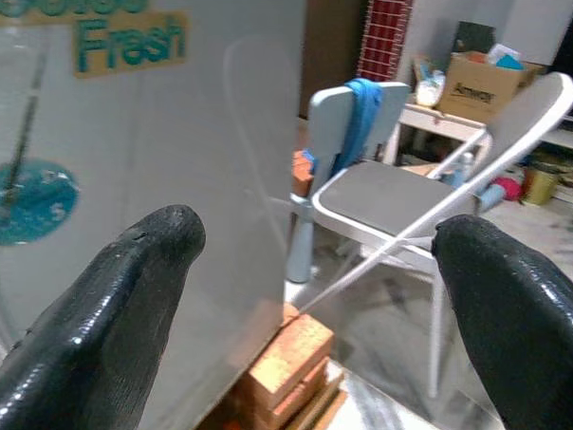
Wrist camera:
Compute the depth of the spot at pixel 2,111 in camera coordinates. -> It's about 27.2 cm away.
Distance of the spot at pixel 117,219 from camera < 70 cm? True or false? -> True
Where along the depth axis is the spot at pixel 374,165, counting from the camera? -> I'd estimate 112.3 cm.
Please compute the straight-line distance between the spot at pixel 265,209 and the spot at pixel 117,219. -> 29.5 cm
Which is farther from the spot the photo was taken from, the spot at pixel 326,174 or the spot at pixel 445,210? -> I think the spot at pixel 326,174.
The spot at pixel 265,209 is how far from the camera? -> That's 64.7 cm.
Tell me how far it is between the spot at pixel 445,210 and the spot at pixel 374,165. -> That's roughly 41.4 cm.
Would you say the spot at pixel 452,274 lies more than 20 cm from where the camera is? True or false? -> False
